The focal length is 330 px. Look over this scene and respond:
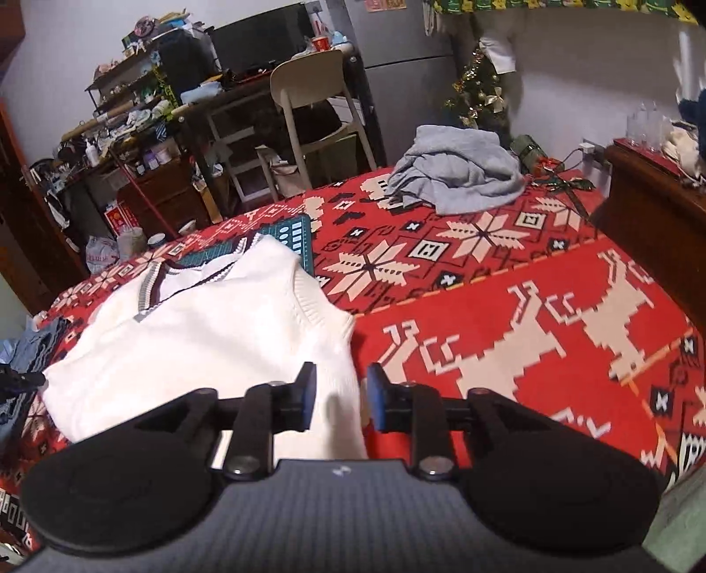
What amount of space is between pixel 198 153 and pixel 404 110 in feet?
3.640

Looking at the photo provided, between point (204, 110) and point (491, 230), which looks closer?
point (491, 230)

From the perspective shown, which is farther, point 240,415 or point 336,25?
point 336,25

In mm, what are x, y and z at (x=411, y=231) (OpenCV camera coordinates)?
(79, -66, 359)

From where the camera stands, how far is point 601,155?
0.761 m

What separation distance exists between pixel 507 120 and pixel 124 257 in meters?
2.340

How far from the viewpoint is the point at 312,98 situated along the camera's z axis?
103.1cm

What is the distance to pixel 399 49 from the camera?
4.214ft

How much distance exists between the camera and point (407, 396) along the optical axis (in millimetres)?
93

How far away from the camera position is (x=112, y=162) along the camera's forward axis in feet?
5.106

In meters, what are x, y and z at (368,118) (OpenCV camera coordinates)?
(0.148, -0.911, 1.567)

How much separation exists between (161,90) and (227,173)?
2.406 feet

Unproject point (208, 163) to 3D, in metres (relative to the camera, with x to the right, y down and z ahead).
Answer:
(-0.752, -0.723, 1.658)

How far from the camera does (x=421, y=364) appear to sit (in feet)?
0.744

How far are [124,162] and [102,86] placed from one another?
0.707 metres

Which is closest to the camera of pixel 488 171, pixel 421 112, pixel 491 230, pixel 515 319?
pixel 515 319

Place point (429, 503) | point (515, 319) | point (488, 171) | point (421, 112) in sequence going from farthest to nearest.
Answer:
point (421, 112)
point (488, 171)
point (515, 319)
point (429, 503)

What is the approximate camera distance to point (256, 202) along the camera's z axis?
1.930 meters

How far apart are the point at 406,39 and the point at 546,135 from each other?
824 mm

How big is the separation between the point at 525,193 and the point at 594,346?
24.0 centimetres

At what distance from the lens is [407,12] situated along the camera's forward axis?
3.769 feet

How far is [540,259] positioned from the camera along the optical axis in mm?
268

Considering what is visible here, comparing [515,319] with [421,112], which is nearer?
[515,319]
